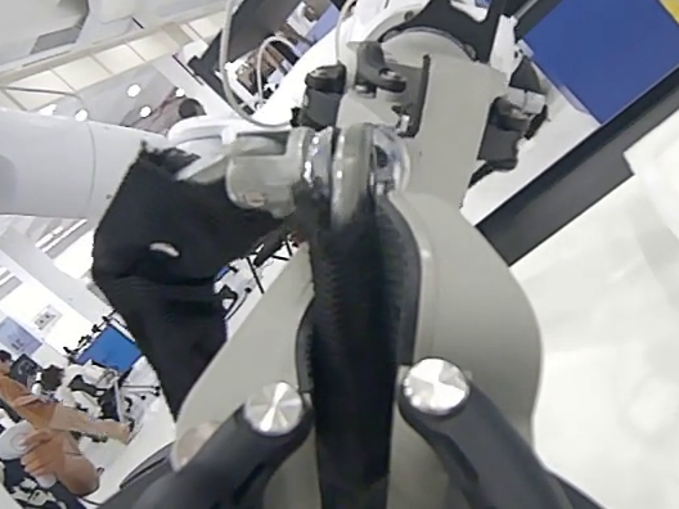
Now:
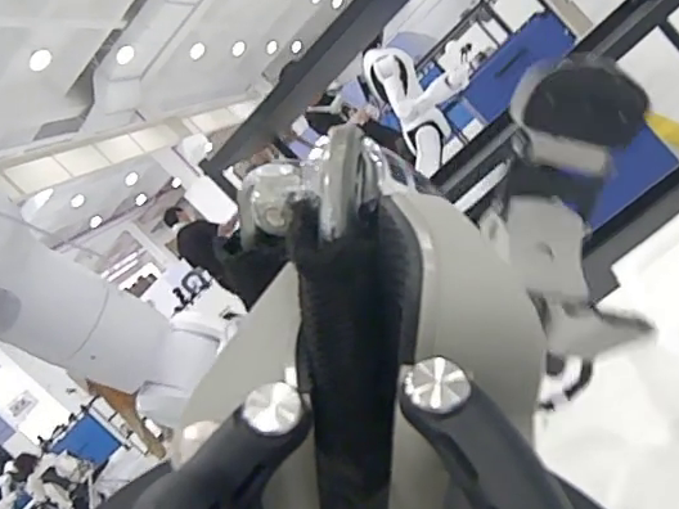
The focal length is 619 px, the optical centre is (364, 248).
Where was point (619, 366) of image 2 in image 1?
[630, 260]
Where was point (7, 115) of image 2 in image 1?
[2, 28]
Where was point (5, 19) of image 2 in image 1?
out of view
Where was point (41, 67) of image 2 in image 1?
out of view
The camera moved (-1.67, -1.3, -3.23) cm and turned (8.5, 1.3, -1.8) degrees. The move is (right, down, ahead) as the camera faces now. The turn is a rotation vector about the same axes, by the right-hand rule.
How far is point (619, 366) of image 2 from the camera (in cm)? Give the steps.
In image 1: (630, 260)
Lens distortion: small
Without the rotation = (630, 260) rotated by (-8.5, -1.3, 1.8) degrees = (615, 360)
Shift in y = 360 - 366 = -6 px, too small to triangulate
Depth ~ 53.9 cm
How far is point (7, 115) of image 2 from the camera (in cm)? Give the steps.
In image 1: (2, 28)
Lens distortion: small
Without the rotation = (2, 28) rotated by (-8.5, -1.3, 1.8) degrees = (4, 114)
Shift in x = 4 - 7 = -3 px, too small to triangulate
Depth ~ 573.6 cm
